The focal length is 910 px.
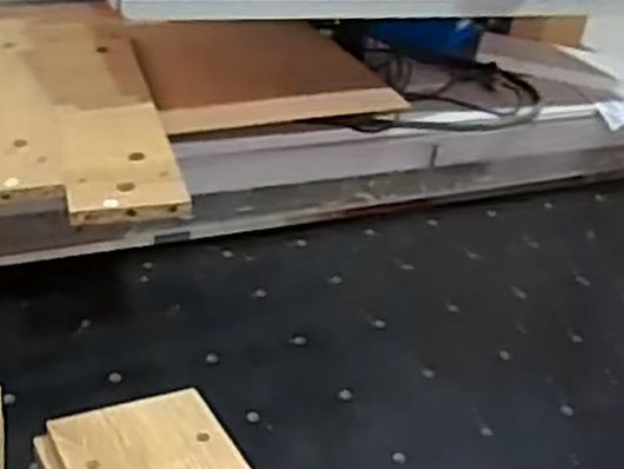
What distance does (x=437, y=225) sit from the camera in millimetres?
988

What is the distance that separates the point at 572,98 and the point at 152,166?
55.3 cm

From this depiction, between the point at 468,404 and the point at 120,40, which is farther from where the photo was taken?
the point at 120,40

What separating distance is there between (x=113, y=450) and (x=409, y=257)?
49.2 cm

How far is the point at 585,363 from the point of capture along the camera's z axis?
813 millimetres

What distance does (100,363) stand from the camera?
0.71 meters

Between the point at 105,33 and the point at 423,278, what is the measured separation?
1.327ft

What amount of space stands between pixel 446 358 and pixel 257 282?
18.6 centimetres

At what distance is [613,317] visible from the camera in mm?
881

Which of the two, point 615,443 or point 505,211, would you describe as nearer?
point 615,443

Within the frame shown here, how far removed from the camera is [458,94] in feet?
3.30

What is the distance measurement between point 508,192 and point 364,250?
0.25 meters

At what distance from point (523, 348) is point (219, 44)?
0.43 meters

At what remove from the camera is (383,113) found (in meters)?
0.89

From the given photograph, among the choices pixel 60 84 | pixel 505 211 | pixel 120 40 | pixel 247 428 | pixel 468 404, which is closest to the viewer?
pixel 247 428

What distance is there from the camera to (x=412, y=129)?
935mm

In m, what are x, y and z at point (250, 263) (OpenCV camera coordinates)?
(-0.059, 0.028, 0.870)

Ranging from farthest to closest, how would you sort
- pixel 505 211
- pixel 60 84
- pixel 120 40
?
pixel 505 211
pixel 120 40
pixel 60 84

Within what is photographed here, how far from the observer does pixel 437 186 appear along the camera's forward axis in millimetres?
982

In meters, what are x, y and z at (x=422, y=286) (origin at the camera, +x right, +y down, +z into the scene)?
(0.105, 0.051, 0.880)

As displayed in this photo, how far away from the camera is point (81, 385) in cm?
66.9

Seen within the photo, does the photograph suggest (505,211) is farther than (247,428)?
Yes

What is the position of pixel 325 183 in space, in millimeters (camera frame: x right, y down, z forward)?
(13, -50, 902)
